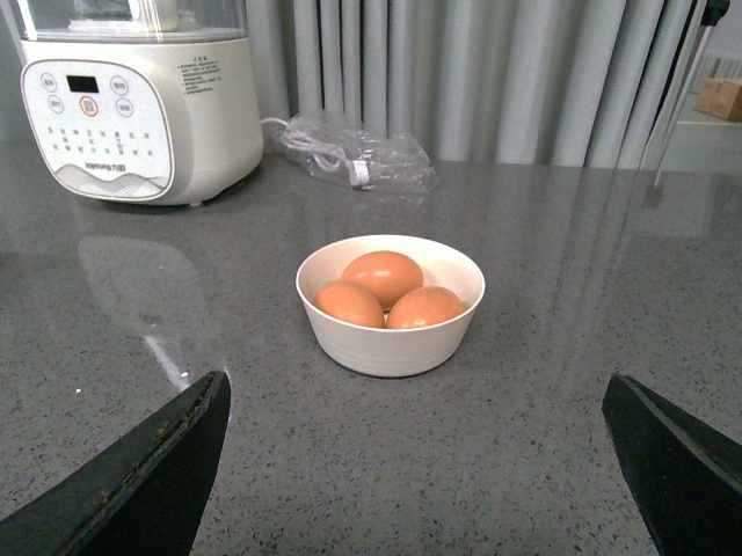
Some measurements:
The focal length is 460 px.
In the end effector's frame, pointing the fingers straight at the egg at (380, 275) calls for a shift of 0.3 cm left and 7.7 cm down.
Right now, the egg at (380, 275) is 20.5 cm from the gripper tips.
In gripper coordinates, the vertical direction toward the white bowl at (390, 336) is down.
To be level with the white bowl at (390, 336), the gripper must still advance 12.2 cm.
